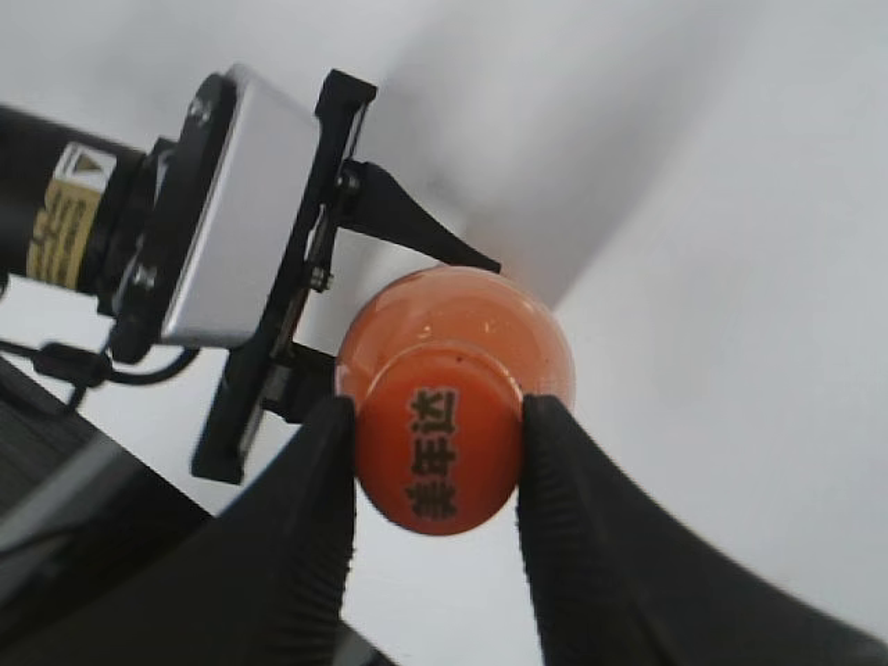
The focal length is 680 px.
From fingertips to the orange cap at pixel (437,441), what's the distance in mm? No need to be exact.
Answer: Close to 12 millimetres.
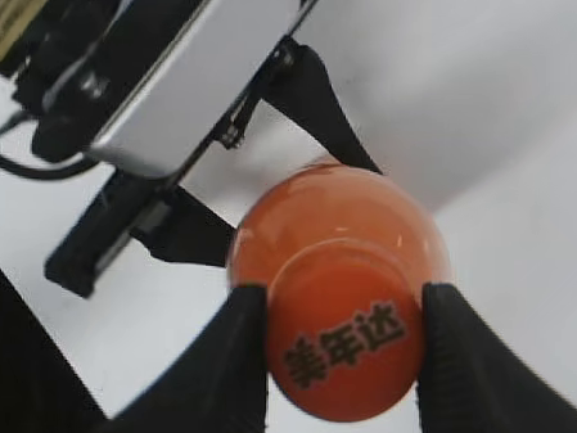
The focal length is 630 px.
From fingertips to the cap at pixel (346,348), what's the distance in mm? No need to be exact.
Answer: Close to 10 millimetres.
